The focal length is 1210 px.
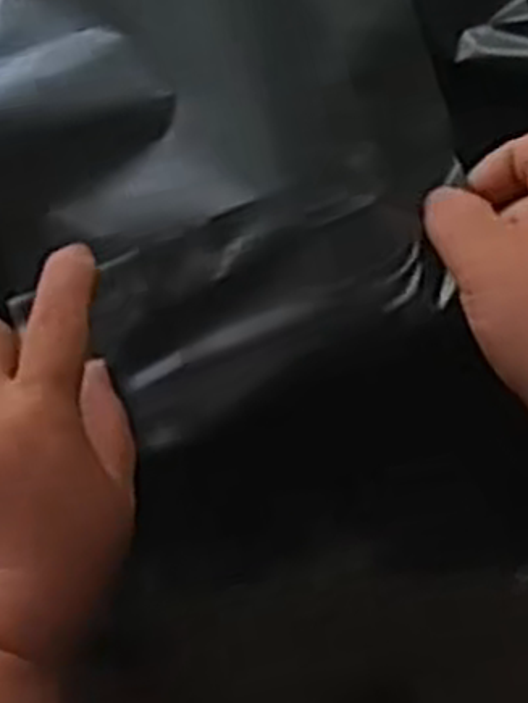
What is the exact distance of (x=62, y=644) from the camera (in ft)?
1.296

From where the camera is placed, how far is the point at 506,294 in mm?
397

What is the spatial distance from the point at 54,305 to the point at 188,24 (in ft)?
0.411

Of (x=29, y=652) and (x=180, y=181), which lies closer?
(x=29, y=652)

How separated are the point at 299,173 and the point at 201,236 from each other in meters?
0.044

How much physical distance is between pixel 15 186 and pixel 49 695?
192 millimetres

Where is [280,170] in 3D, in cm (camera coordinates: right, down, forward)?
(0.6, -6.7, 44.7)

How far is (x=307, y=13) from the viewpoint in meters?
0.452

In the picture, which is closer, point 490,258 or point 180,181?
point 490,258

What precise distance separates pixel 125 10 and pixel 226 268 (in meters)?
0.118

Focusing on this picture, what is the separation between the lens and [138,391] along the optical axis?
469 millimetres

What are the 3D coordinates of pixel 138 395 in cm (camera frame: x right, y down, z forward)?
(-4.8, 1.7, 46.9)

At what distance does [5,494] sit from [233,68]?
0.181 metres

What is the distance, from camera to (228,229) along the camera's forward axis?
1.464 feet

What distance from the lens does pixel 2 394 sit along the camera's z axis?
1.349 ft

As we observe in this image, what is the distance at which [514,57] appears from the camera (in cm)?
48.2

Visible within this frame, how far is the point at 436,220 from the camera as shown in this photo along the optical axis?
16.80 inches

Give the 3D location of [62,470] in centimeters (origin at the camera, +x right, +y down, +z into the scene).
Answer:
(-6.7, 3.8, 40.6)

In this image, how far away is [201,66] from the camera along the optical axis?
46.3 cm

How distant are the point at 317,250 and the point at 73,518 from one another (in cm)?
12.6
